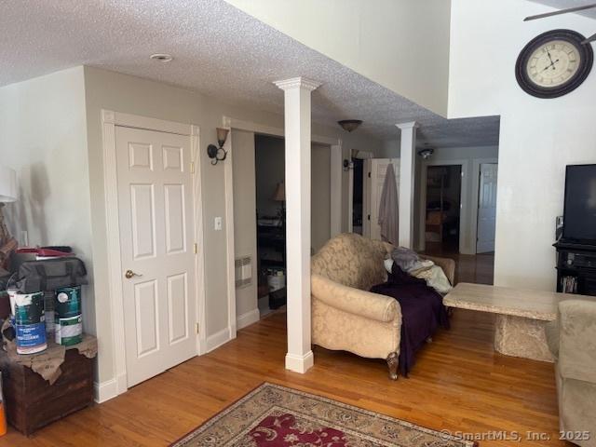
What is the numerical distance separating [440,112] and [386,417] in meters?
3.26

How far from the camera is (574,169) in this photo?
150 inches

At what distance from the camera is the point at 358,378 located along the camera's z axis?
309cm

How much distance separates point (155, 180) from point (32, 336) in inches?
52.1

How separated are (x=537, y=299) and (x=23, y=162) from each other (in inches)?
168

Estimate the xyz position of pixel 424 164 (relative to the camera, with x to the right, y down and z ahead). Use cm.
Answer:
(273, -128, 856)

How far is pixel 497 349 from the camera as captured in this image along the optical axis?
3555mm

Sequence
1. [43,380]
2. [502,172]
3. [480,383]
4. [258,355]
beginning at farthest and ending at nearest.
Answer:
[502,172]
[258,355]
[480,383]
[43,380]

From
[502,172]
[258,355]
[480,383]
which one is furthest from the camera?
[502,172]

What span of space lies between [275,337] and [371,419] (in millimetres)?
1600

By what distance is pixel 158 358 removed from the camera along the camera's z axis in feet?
10.4

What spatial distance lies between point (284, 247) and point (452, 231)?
6130mm

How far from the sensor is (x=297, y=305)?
3156mm

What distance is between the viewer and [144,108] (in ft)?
9.72

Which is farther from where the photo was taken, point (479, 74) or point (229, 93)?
point (479, 74)

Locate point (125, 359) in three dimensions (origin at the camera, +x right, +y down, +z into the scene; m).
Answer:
(-1.27, 1.00, 2.91)

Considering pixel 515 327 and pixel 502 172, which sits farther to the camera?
pixel 502 172

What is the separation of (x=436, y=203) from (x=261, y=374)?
26.5 ft

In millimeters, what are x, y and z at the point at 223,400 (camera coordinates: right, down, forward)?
(-520, 1245, 2777)

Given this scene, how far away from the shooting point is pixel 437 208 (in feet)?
32.9

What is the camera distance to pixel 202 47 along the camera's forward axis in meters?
2.21

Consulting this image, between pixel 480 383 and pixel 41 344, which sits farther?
pixel 480 383

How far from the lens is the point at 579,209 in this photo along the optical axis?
376 centimetres
